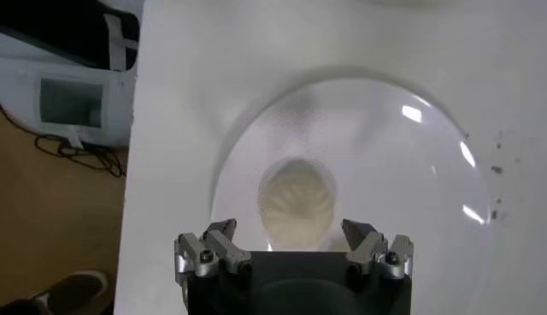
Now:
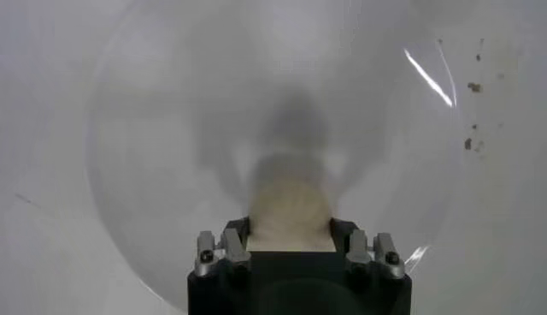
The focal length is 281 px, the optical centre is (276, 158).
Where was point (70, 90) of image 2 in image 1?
[193, 182]
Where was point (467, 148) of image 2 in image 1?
[493, 218]
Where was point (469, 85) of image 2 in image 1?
[492, 167]
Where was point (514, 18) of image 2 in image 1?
[525, 115]
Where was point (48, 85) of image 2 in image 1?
[178, 179]
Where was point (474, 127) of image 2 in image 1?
[499, 201]
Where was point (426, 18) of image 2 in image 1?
[455, 118]
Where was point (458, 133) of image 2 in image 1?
[486, 208]
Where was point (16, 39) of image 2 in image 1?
[158, 148]
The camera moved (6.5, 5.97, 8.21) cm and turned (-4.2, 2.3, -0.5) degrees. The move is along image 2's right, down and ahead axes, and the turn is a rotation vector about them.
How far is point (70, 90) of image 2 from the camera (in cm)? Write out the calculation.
Same point in image 1: (193, 182)
Lens distortion: small
Without the rotation = (193, 182) rotated by (4.2, -2.3, 0.5) degrees = (181, 161)
Disparity in x = 181 - 70 = 111 px
Pixels from centre = 181 - 276 = -95 px
Depth = (focal length * move right - pixels from centre * move ahead) / disparity = (281 * 6.5 - (-95) * 8.21) / 111 = (1826.5 - (-779.95)) / 111 = 2606.45 / 111 = 23.5 cm
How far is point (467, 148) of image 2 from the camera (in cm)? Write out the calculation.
Same point in image 1: (493, 218)
Lens distortion: small
Without the rotation = (493, 218) rotated by (4.2, -2.3, 0.5) degrees = (473, 197)
Disparity in y = 197 - 148 = 49 px
Pixels from centre = 197 - 158 = 39 px
Depth = (focal length * move down - pixels from centre * move ahead) / disparity = (281 * 5.97 - 39 * 8.21) / 49 = (1677.57 - 320.19) / 49 = 1357.38 / 49 = 27.7 cm
